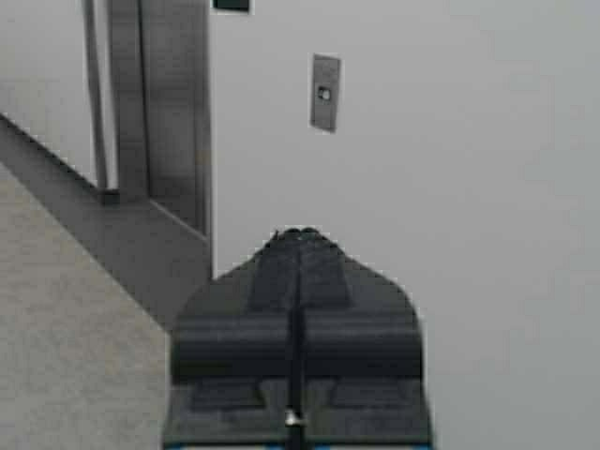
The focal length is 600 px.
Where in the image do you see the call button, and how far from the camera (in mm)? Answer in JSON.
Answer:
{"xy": [325, 92], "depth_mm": 1435}

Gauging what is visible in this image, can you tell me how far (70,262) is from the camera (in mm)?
2383

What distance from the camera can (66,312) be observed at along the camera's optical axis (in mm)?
2046

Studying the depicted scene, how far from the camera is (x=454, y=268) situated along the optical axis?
1.254m

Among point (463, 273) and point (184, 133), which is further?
point (184, 133)

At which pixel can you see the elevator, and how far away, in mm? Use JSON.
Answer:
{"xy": [159, 103], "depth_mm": 2702}

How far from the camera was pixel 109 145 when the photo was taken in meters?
2.958

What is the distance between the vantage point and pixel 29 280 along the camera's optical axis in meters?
2.229

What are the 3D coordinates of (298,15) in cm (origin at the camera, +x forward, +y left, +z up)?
(144.3, 6.5, 47.0)

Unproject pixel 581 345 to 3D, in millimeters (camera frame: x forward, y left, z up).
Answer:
(1066, -456, -242)

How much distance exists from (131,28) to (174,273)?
1.233 meters

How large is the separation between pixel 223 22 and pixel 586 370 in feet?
4.183

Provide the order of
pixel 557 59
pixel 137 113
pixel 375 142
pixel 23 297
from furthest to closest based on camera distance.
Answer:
pixel 137 113, pixel 23 297, pixel 375 142, pixel 557 59

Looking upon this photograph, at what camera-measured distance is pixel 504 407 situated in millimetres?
1235

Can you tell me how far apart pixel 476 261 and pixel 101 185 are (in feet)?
7.445

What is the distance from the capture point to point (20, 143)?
377.3 cm

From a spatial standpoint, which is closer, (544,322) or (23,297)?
(544,322)

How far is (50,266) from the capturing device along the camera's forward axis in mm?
2337

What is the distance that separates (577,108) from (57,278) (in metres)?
1.956
